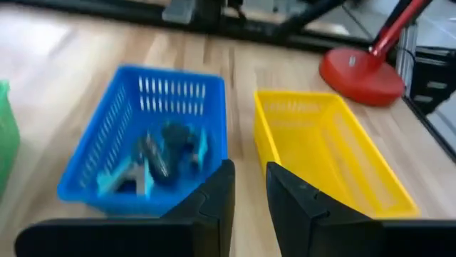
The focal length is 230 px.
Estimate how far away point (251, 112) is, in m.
0.317
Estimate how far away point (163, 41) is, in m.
0.398
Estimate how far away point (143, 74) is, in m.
0.252
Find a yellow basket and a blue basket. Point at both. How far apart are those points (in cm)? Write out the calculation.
Yellow basket: pixel (312, 138), depth ≈ 29.9 cm
Blue basket: pixel (152, 97), depth ≈ 27.1 cm
Offset in the image plane ≈ 20.4 cm
Depth offset = 29.9 - 27.1 = 2.8 cm
Distance = √(offset in the image plane² + depth offset²) = √(20.4² + 2.8²) = 20.6 cm
